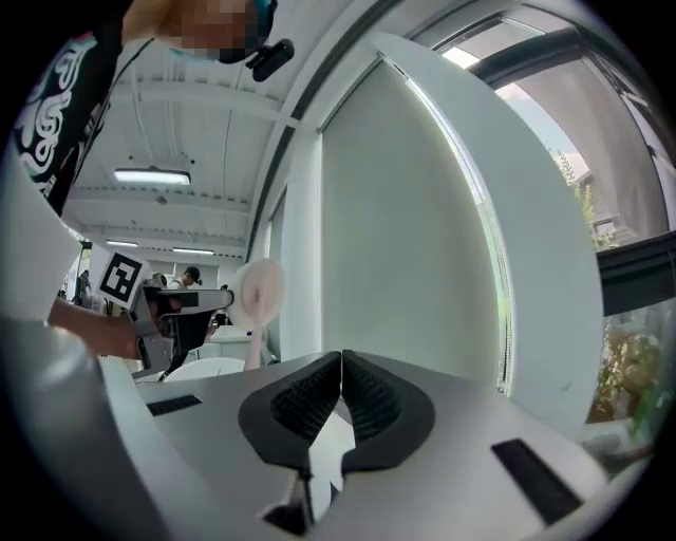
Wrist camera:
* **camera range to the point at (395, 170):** 0.51 metres
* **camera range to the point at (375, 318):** 0.56 metres
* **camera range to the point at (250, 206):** 2.75 metres
